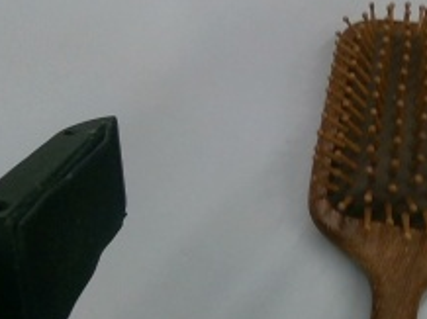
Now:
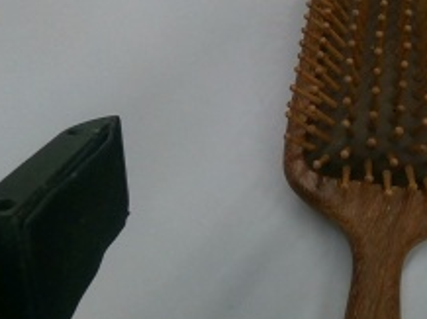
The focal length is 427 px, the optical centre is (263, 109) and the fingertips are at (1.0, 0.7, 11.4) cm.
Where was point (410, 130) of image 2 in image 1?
out of view
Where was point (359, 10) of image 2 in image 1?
[382, 63]
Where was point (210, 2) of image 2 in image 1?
[241, 44]
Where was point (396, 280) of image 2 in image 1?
[413, 318]
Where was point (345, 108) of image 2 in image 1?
[368, 155]
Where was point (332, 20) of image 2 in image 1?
[356, 70]
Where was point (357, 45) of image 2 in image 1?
[380, 96]
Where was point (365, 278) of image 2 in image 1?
[384, 316]
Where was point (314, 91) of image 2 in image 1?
[339, 136]
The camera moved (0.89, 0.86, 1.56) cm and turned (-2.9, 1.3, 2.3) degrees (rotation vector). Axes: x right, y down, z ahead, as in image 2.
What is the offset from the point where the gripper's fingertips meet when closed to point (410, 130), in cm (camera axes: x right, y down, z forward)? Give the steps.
In image 1: out of view, so can't triangulate
Depth ≈ 16.1 cm
Right of the camera = (x − centre x) × depth ÷ focal length = (410 − 263) × 16.1 ÷ 427 = 5.5 cm
Down from the camera = (y − centre y) × depth ÷ focal length = (130 − 109) × 16.1 ÷ 427 = 0.8 cm
From the fingertips = (right, down, depth) − fingertips = (5.5, 0.8, 16.1) − (1.0, 0.7, 11.4) = (4.5, 0.1, 4.7) cm
Is that point where the fingertips would close? no
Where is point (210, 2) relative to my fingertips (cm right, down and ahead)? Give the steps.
In image 1: (241, 44)
Lens distortion: small
Without the rotation = (241, 44) rotated by (2.9, -1.3, -2.3) degrees = (228, 23)
Parallax in y = 23 − 2 = 21 px
Pixels from centre = 23 − 109 = -86 px
Depth = (focal length × move down − pixels from centre × move ahead) ÷ parallax = (427 × 0.86 − (-86) × 1.56) ÷ 21 = (367.22 − (-134.16)) ÷ 21 = 501.38 ÷ 21 = 23.9 cm
Right of the camera = (x − centre x) × depth ÷ focal length = (210 − 263) × 23.9 ÷ 427 = -3.0 cm
Down from the camera = (y − centre y) × depth ÷ focal length = (2 − 109) × 23.9 ÷ 427 = -6.0 cm
From the fingertips = (right, down, depth) − fingertips = (-3.0, -6.0, 23.9) − (1.0, 0.7, 11.4) = (-4.0, -6.7, 12.5) cm
Is that point where the fingertips would close? no
